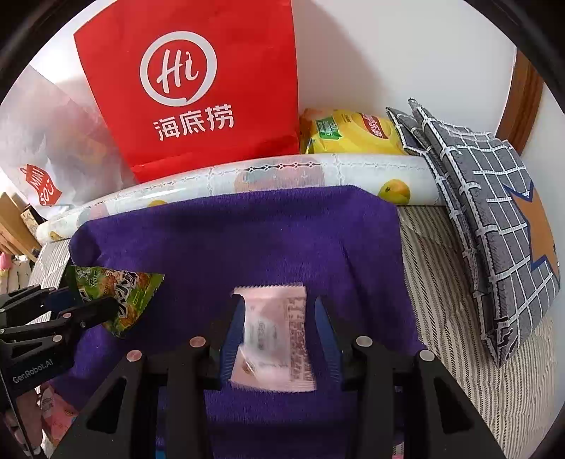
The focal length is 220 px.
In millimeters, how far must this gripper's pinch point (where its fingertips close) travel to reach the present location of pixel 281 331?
22

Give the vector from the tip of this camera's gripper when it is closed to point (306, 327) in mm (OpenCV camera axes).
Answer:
(19, 21, 17)

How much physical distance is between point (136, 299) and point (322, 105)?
34.1 cm

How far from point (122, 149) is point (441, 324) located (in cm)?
39.7

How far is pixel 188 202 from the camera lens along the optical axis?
19.5 centimetres

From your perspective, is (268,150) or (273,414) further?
(268,150)

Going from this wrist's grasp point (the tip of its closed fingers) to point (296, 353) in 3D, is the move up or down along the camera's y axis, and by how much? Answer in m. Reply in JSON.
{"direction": "down", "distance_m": 0.035}

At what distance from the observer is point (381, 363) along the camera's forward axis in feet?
0.198

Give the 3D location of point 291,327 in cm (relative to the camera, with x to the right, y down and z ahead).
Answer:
(0.8, 5.5, 14.0)

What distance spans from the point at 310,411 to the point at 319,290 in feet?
0.301

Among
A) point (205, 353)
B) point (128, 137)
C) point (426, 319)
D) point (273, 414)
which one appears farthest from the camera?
point (128, 137)

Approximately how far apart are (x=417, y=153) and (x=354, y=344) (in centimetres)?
24.8

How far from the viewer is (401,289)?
0.130 meters

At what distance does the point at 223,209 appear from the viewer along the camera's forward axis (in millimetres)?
197

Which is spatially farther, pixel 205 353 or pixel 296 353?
pixel 296 353

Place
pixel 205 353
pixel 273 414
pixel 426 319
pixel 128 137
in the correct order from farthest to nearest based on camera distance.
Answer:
pixel 128 137, pixel 426 319, pixel 273 414, pixel 205 353

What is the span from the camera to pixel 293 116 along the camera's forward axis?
189mm

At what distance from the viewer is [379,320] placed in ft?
0.421

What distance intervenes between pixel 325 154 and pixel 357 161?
3.3 cm

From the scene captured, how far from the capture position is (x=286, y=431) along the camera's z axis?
10.6 cm

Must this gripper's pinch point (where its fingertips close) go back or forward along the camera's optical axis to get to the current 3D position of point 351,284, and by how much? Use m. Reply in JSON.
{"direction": "forward", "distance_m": 0.032}

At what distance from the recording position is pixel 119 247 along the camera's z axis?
0.682 ft

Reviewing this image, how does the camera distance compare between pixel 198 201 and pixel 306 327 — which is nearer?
pixel 306 327

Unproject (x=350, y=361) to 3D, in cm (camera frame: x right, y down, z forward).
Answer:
(2.5, 4.1, 6.6)

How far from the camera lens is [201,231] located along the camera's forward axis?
20.7 centimetres

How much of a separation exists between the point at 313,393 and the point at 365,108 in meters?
0.368

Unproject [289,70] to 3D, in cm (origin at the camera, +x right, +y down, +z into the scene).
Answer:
(1.0, -15.4, 14.5)
